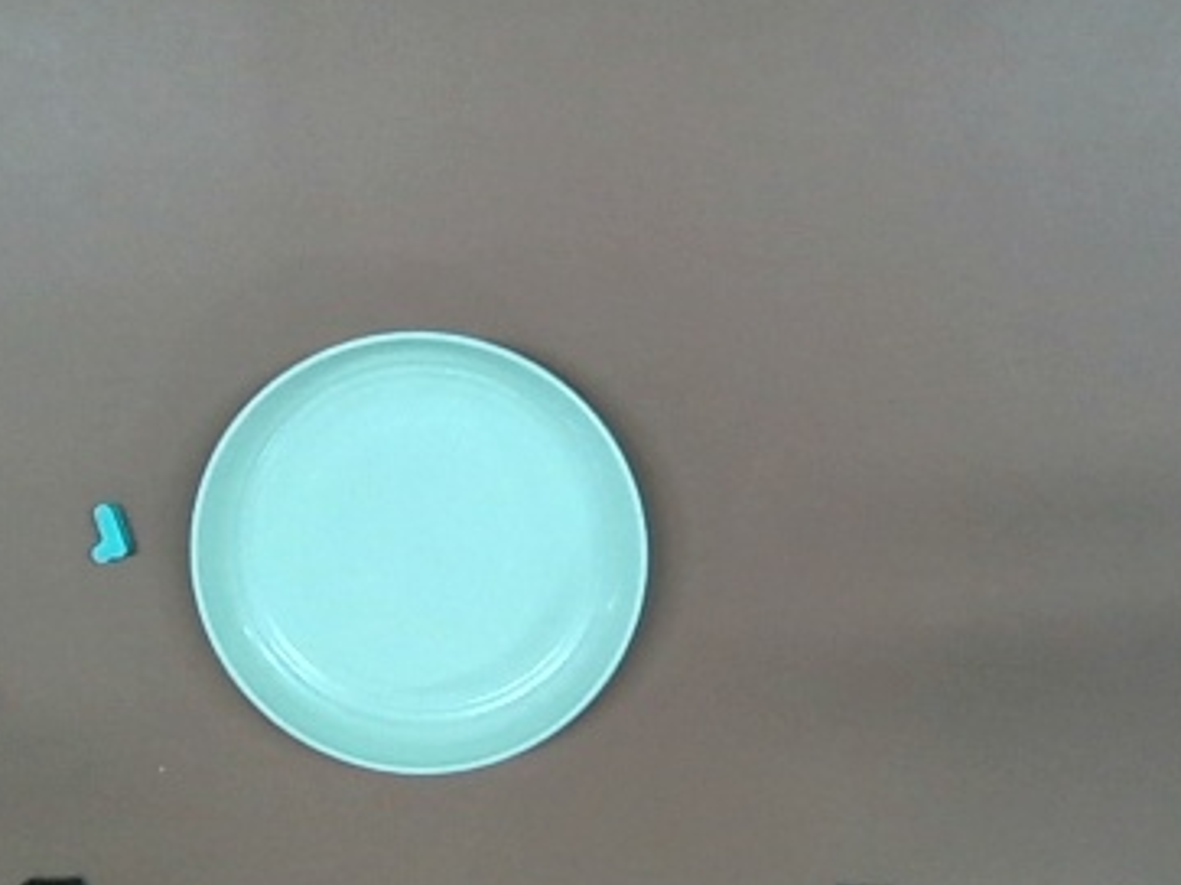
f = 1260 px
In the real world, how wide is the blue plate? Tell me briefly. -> Best guess: 19.8 centimeters.
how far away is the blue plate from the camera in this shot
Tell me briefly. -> Estimated at 57.0 centimeters.
